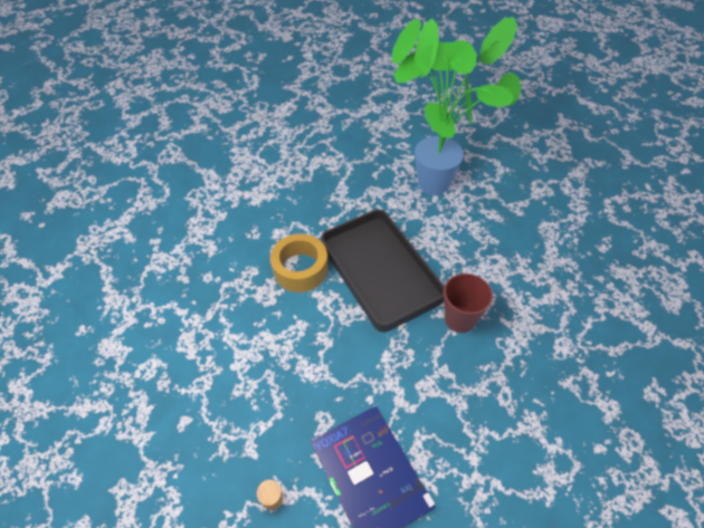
How far into the scene is the cylinder at 269,495, counting from the camera?
~0.789 m
How far into the scene is the book at 371,474, counting from the camera?
~0.827 m
How far into the scene is the surface at 381,149, counting from the camera?
~1.276 m
How far into the scene is the tray at 382,270, counting from the camera?
~1.064 m
How far into the scene is the cup at 467,299, counting from the camera?
~0.994 m
